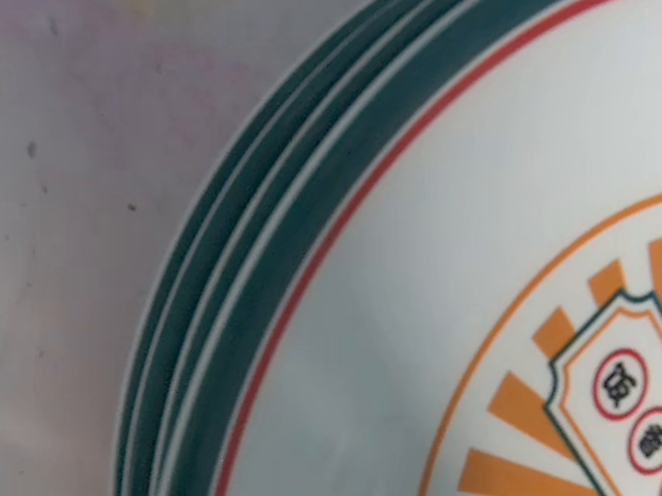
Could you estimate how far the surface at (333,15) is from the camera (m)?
0.122 m
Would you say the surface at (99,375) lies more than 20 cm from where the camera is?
No
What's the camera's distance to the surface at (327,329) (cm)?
8.3 cm
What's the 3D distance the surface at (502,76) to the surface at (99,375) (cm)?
7.5 cm
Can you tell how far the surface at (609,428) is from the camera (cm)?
11.2 cm
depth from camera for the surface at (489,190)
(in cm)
9.6 cm
